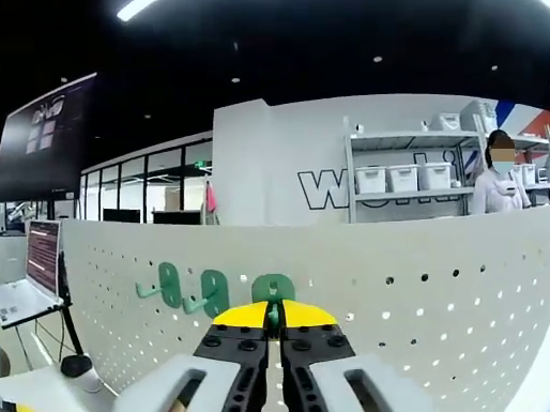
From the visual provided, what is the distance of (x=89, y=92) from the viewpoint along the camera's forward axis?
0.39m

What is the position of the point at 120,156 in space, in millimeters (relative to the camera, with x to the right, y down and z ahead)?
(-3438, -1062, 4108)

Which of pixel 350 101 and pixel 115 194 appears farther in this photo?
pixel 115 194

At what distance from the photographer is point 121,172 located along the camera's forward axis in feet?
13.89

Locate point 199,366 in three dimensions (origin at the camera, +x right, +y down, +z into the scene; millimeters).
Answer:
(-22, 48, 53)

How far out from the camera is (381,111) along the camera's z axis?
239.0 cm

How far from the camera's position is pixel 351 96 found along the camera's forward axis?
8.266 ft

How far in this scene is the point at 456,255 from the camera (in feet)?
0.38

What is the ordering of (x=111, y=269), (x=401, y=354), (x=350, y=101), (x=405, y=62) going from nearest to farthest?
1. (x=401, y=354)
2. (x=111, y=269)
3. (x=405, y=62)
4. (x=350, y=101)

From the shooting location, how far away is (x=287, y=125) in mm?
2744

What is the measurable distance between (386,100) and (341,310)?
9.704ft

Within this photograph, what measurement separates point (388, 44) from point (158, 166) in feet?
13.91

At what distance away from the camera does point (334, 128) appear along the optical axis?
8.444 ft

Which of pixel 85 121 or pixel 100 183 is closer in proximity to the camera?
pixel 85 121

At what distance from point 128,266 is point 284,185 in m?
2.54

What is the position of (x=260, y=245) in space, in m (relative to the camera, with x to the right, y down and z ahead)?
(-0.010, 0.028, 0.157)

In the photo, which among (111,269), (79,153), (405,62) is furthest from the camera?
(405,62)

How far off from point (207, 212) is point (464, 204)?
10.236 feet

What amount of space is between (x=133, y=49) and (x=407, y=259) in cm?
269.6

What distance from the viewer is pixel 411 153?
2.27 meters

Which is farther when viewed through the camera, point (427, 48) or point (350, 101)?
point (350, 101)

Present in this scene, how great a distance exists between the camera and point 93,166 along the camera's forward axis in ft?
14.55

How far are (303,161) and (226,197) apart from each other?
1032mm
